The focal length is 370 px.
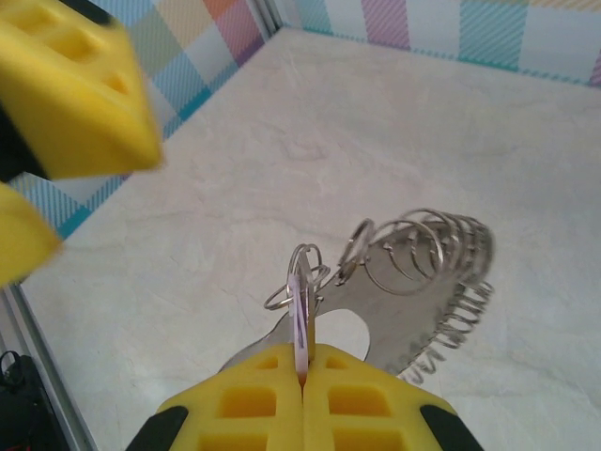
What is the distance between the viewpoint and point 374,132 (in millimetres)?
530

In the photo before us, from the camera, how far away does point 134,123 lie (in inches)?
3.22

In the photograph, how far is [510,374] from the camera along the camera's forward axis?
32.5 centimetres

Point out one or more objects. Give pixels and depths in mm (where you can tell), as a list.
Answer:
- key (300, 315): 83 mm
- keyring (385, 315)
- worktop (376, 113): 548 mm

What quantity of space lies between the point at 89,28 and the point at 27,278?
0.695 metres

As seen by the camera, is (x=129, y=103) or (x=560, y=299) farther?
(x=560, y=299)

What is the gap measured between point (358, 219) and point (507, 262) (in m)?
0.171

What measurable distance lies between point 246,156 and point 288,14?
0.372m

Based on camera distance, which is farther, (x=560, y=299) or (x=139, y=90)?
(x=560, y=299)

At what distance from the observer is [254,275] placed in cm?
47.3

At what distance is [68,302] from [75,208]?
21.3 cm

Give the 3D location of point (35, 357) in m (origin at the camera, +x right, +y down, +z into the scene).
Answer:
(-0.376, 0.188, 0.526)

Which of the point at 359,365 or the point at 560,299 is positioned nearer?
the point at 359,365

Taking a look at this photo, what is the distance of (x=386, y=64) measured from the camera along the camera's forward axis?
598 mm

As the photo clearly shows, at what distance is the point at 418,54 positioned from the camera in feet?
1.921

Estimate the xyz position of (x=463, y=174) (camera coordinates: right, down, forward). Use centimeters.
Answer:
(20.3, -6.3, 44.5)

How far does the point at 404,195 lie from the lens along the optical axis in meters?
0.458

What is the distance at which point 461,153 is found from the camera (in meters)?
0.461
